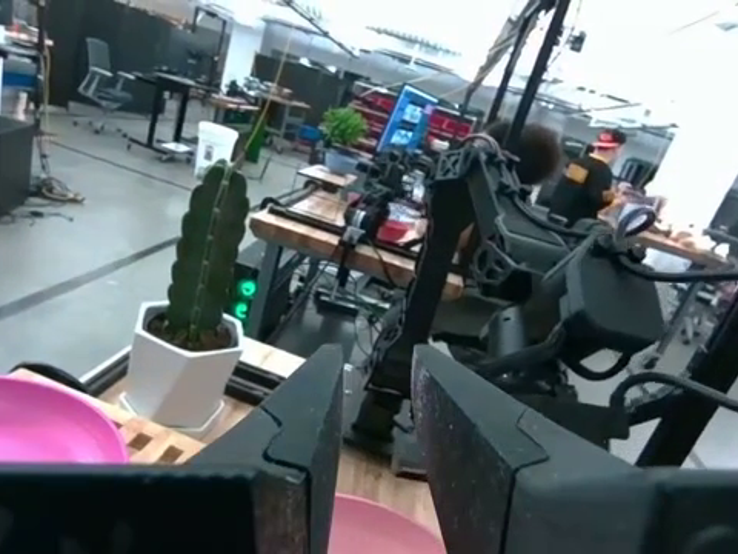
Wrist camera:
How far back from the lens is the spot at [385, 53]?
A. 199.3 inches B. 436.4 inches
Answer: A.
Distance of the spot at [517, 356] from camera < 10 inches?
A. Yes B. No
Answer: B.
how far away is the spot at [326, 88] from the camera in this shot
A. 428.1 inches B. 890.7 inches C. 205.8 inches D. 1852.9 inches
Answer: C.
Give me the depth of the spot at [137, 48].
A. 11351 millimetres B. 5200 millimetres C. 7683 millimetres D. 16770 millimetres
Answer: B.
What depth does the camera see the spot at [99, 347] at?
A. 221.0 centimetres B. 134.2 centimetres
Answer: A.
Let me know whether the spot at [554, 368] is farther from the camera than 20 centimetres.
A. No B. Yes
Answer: B.
